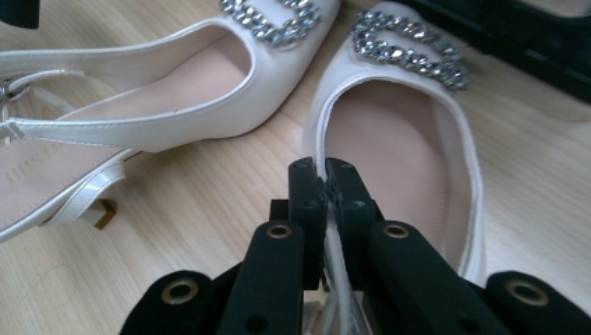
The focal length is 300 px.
I want to know how far the surface at x=286, y=253 is from the camera.
Approximately 2.6 inches.
Judging from the image, how far is the surface at x=286, y=253 from the surface at x=226, y=112?
Approximately 4.4 inches.
Less than 4 inches from the camera: is that where the surface at x=148, y=88 is?
No.
Compute the norm of the vector from the surface at x=515, y=219 to the surface at x=148, y=88.
Approximately 8.5 inches.
